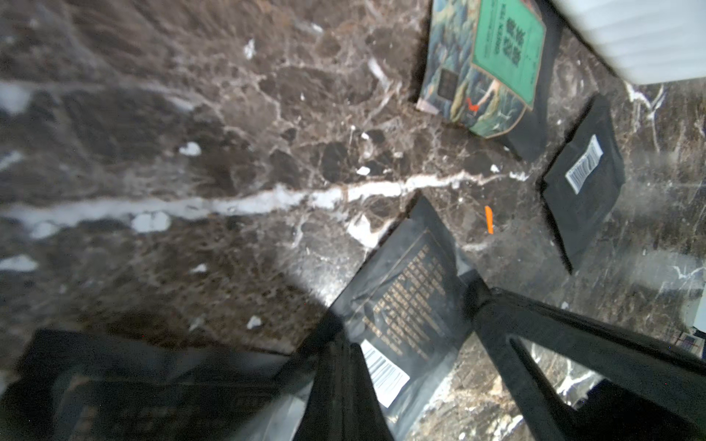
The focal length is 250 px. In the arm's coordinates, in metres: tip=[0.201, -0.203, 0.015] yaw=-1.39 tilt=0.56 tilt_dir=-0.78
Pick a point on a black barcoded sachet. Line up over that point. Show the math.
Black barcoded sachet: at (405, 312)
Spot straight below the gripper: (342, 347)
Offset right in the picture ≈ 0.028 m
Offset up in the picture ≈ 0.008 m
Picture right, in the arm's axes = (cos(yaw), sin(yaw)) = (cos(-1.39), sin(-1.39)) = (0.180, -0.984)
Picture up, in the arm's axes = (-sin(yaw), cos(yaw)) = (0.984, 0.180)
Move = offset right × picture right + offset up × picture up = 0.028 × (0.180, -0.984) + 0.008 × (0.984, 0.180) = (0.013, -0.026) m
Goal = tip + move = (0.201, -0.203) + (0.013, -0.026) = (0.214, -0.229) m
Distance to move = √(0.013² + (-0.026)²) = 0.029 m
Lined up to begin with (within 0.02 m)? 0.029 ≥ 0.02, so no
